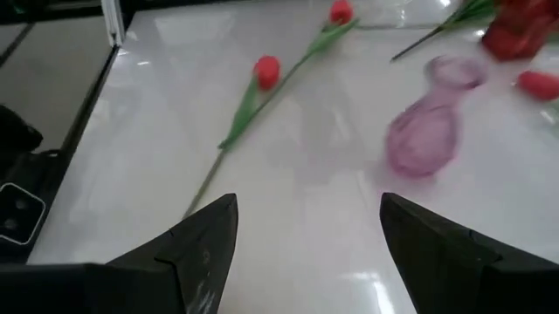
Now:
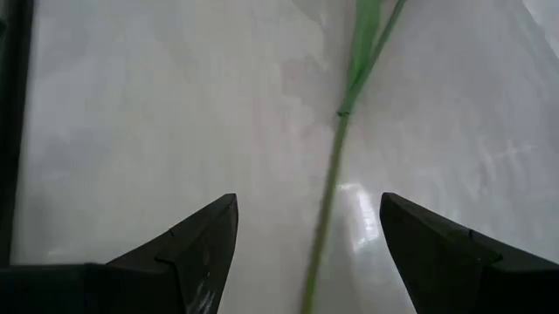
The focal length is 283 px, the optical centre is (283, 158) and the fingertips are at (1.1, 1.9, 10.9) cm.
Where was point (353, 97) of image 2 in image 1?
[232, 140]
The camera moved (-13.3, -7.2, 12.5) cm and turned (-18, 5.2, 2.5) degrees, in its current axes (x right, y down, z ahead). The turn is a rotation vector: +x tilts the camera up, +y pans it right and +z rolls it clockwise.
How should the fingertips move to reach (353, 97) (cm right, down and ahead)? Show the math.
In image 1: (232, 140)
Lens distortion: small
Without the rotation = (232, 140) rotated by (18, -5.2, -2.5) degrees = (197, 47)
Shift in x = 197 - 353 = -156 px
Pixels from centre = 197 - 283 = -86 px
Depth = (focal length * move right - pixels from centre * move ahead) / shift = (283 * (-13.3) - (-86) * 12.5) / (-156) = (-3763.9 - (-1075)) / (-156) = -2688.9 / (-156) = 17.2 cm
Right of the camera = (x - centre x) * depth / focal length = (353 - 283) * 17.2 / 283 = 4.3 cm
Down from the camera = (y - centre y) * depth / focal length = (97 - 158) * 17.2 / 283 = -3.7 cm
Offset = (right, down, depth) - fingertips = (4.3, -3.7, 17.2) - (1.1, 1.9, 10.9) = (3.2, -5.6, 6.3) cm
If I closed now, would that point be between the fingertips? no
